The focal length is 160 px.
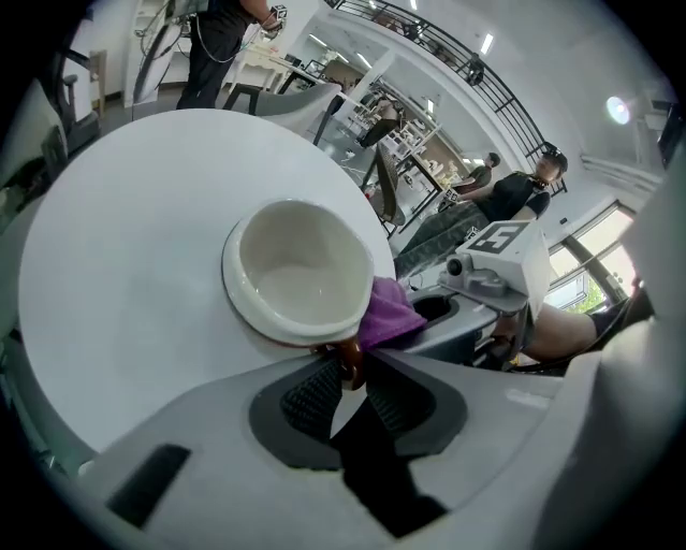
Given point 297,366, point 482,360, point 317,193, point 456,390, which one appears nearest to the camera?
point 456,390

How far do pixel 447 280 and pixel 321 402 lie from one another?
156mm

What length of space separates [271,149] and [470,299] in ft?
1.737

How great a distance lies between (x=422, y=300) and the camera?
0.150 meters

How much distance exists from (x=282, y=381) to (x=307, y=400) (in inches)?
0.75

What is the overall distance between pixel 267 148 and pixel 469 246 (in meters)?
0.504

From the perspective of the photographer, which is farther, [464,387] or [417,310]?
[417,310]

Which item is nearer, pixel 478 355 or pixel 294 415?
pixel 294 415

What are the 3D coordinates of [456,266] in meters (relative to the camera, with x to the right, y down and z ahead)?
(0.112, -0.008, 0.140)

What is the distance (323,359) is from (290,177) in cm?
39.3

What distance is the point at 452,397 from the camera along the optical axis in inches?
1.72

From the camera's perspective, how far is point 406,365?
7.3 centimetres

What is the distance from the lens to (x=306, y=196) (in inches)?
13.40

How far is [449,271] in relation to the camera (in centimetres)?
14.8

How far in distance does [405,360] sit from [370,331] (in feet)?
0.101

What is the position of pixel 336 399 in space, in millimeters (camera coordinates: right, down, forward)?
(-5, 87, 98)

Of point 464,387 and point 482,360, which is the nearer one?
point 464,387

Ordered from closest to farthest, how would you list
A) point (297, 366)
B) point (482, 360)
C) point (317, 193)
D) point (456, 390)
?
point (456, 390), point (297, 366), point (482, 360), point (317, 193)

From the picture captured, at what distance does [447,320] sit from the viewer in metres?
0.104

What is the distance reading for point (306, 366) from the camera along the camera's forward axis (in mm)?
82

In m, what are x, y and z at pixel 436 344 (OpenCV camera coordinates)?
(0.060, 0.045, 0.091)

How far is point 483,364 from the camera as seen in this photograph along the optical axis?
0.114m

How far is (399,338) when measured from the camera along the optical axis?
0.102 m
